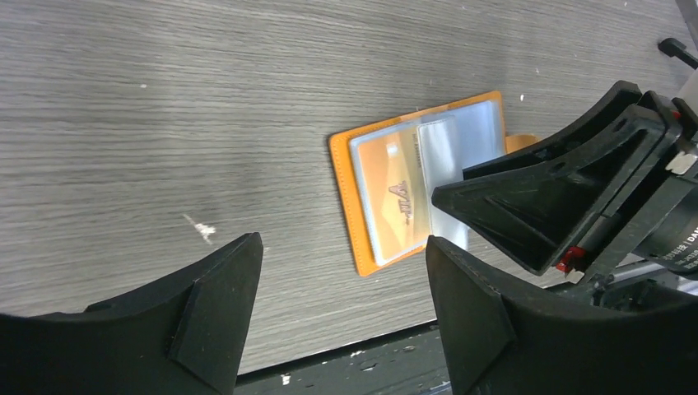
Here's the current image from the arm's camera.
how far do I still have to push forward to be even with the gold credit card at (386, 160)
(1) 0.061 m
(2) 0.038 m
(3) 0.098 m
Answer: 3
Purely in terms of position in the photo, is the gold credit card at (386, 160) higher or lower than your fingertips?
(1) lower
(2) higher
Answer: 2
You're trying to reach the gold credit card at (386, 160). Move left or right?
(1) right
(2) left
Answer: 1
